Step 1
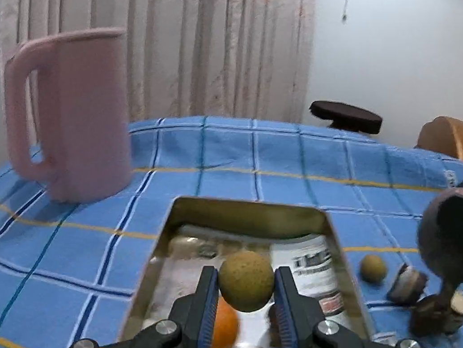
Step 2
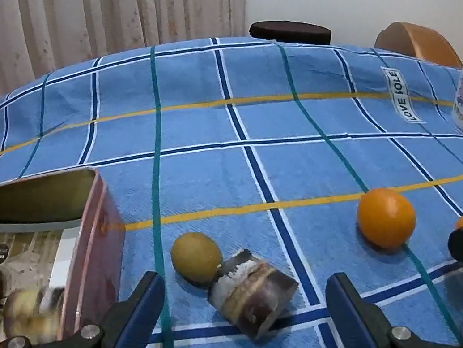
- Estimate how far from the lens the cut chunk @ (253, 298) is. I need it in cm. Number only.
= 10.8
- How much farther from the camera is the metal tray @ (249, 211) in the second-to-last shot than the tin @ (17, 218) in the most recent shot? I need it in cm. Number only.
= 10.6
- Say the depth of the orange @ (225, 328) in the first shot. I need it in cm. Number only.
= 15.7
